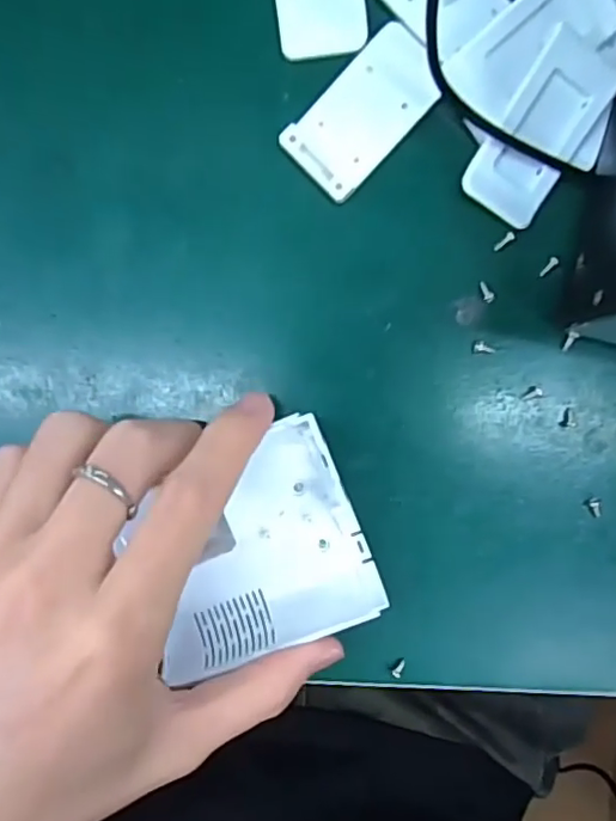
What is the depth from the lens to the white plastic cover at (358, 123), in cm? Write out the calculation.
Edges: (424, 47), (304, 173)
Real span across the line of sight ≈ 5.7 cm
Span in the image = sqrt((424 - 304)^2 + (173 - 47)^2) = 174 px
Focal length ≈ 670 px
Depth = focal length * real span / span in the image = 670 * 5.7 / 174 = 21.9 cm
